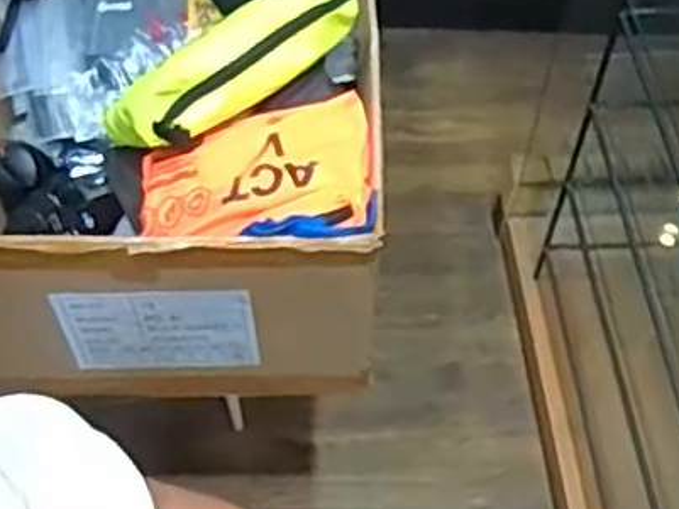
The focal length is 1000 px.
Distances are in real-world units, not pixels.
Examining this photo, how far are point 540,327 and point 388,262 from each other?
1.023 ft

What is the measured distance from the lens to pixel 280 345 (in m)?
1.164

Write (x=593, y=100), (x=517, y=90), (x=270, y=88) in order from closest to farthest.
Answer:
1. (x=270, y=88)
2. (x=593, y=100)
3. (x=517, y=90)

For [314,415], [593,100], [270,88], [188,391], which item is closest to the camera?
[270,88]

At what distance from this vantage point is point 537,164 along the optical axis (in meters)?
1.813

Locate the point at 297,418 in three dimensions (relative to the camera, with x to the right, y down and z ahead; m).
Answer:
(-0.071, 0.270, 1.697)

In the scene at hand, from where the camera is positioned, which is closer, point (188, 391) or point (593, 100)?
point (188, 391)

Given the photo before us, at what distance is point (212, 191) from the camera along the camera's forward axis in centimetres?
104.9

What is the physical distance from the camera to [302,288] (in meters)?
1.071

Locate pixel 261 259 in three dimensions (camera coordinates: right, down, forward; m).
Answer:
(-0.079, 0.004, 1.021)

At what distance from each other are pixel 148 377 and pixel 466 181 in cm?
93.8

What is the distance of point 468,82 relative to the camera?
85.86 inches

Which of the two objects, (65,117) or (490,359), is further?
(490,359)

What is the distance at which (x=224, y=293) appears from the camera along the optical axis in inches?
42.51

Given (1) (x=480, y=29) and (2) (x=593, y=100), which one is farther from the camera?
(1) (x=480, y=29)

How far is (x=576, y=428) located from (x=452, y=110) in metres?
0.799

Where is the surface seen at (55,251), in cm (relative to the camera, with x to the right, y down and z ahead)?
(-28.7, -0.4, 100.9)

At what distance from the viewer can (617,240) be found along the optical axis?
1813mm

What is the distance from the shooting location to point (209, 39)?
1.088 m

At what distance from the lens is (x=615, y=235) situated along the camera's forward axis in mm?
1804

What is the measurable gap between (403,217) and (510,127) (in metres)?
0.369

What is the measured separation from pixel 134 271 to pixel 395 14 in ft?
4.397

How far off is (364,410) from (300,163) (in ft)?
2.665
